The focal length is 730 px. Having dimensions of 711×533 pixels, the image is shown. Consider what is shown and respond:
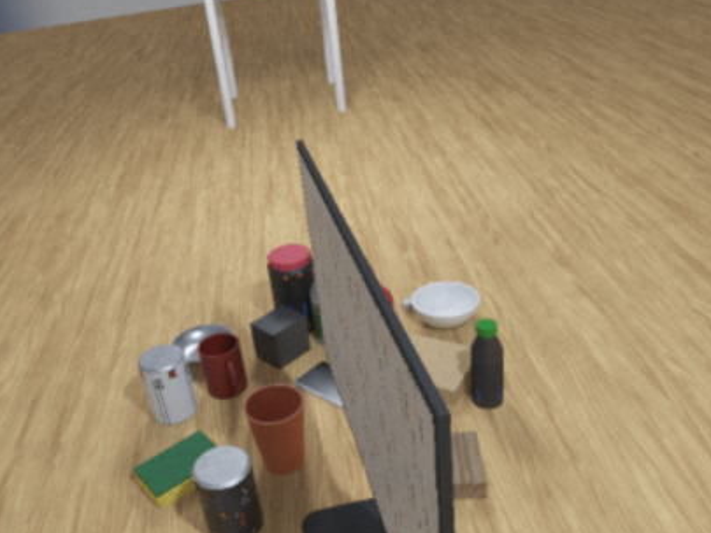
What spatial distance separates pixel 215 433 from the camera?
1.101 meters

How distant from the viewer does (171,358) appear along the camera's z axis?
3.599ft

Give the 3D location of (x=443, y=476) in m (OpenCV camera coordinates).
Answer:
(0.053, 0.127, 0.441)

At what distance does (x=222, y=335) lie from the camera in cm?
119.2

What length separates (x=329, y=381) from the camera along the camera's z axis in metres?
1.179

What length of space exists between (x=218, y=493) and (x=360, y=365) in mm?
303

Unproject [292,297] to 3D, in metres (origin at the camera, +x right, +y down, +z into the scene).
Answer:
(-0.111, 0.054, 1.272)

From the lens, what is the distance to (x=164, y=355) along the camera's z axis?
3.632ft

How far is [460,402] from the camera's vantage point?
111.9 cm

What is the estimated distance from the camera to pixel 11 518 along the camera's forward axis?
980mm

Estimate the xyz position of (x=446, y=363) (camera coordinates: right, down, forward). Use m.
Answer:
(0.143, 0.154, 1.158)

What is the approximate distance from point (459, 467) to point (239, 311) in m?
0.604

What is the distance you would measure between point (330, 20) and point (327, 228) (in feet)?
5.830

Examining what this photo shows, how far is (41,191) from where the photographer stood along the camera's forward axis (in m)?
2.115

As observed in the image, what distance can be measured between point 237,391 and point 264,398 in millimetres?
120

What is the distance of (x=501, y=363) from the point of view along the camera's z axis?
1068 mm
